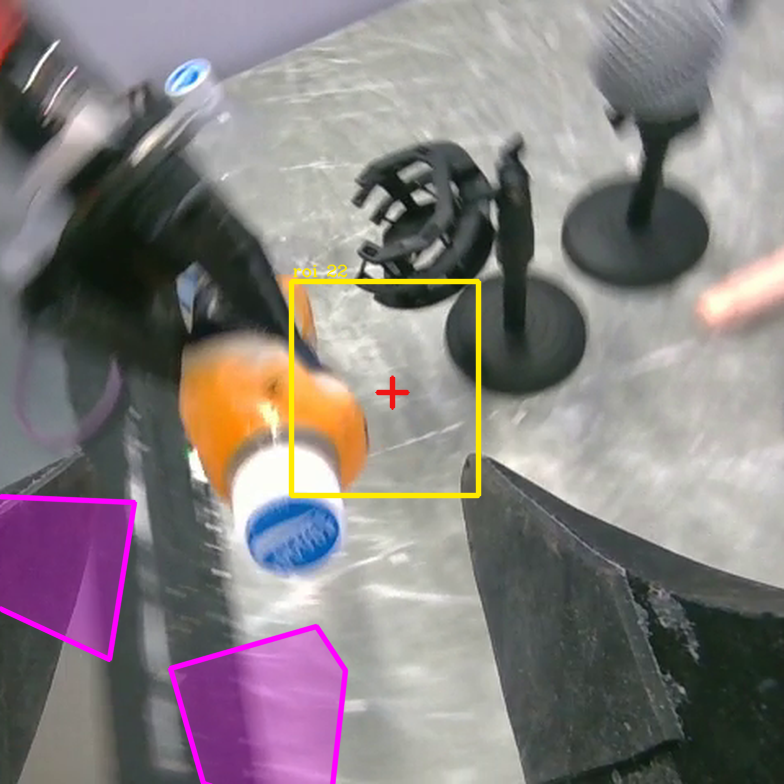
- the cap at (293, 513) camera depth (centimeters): 16.4
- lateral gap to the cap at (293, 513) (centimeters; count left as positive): -0.3
